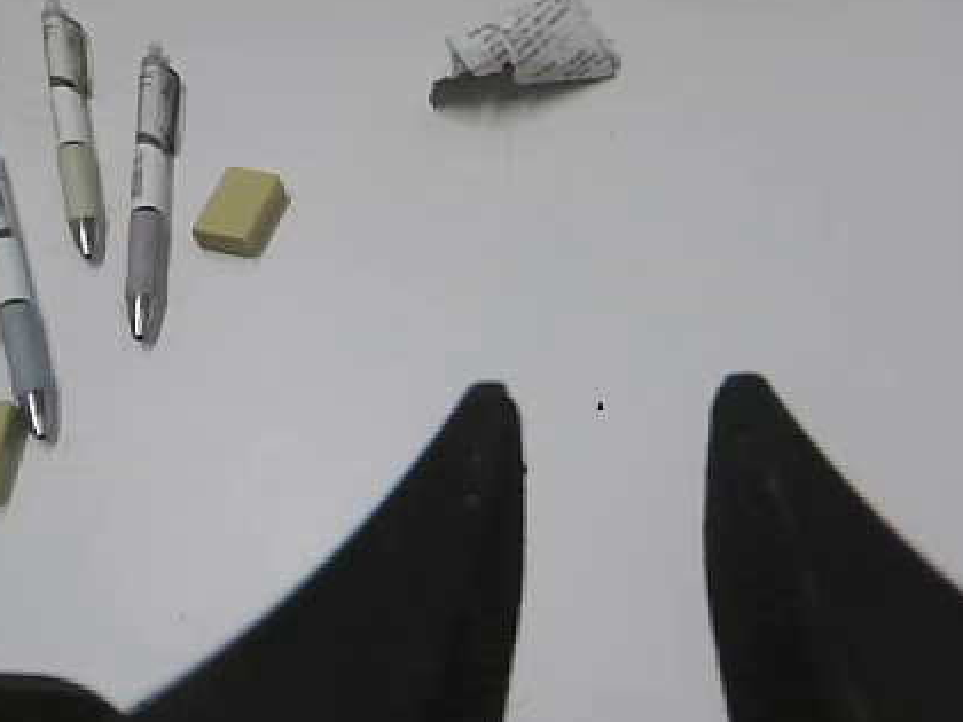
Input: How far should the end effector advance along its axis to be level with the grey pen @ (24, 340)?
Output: around 228 mm
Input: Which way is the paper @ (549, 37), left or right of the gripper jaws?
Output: left
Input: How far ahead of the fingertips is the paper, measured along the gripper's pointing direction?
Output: around 335 mm
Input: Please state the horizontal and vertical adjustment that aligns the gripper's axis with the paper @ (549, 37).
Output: left: 22 mm / down: 39 mm
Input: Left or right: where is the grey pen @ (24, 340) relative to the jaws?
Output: left
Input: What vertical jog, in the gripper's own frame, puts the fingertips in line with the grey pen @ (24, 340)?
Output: down: 111 mm
